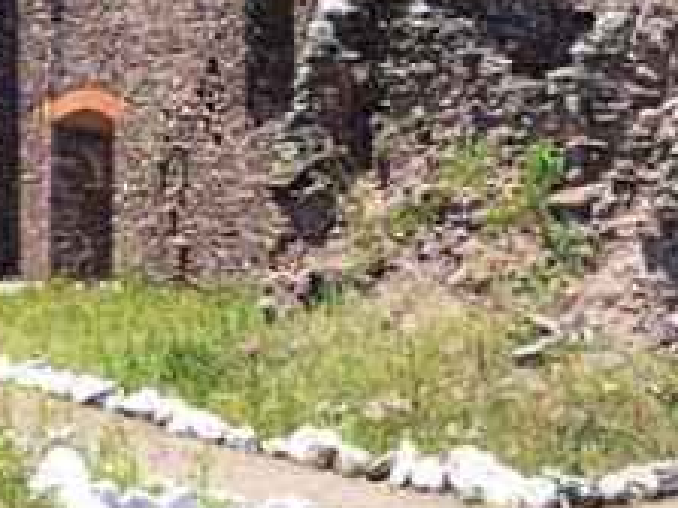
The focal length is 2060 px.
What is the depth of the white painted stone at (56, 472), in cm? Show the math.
Endpoints: (29, 478), (91, 478)
Actual span: about 25.6 cm
Span in the image = 91 - 29 = 62 px
Depth = focal length * actual span / span in the image = 2060 * 25.6 / 62 = 850.6 cm
